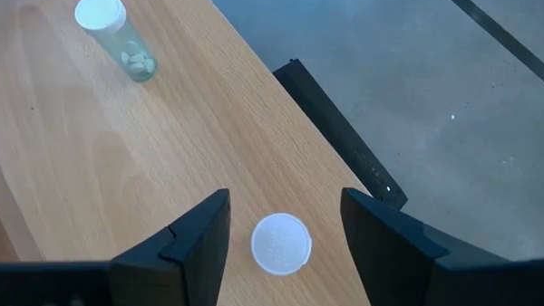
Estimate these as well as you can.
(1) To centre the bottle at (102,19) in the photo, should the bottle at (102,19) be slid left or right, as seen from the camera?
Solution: right
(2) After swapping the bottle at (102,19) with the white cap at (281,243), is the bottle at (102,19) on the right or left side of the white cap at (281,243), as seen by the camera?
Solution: right
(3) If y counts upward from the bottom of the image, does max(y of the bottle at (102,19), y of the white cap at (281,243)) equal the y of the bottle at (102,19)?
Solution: yes
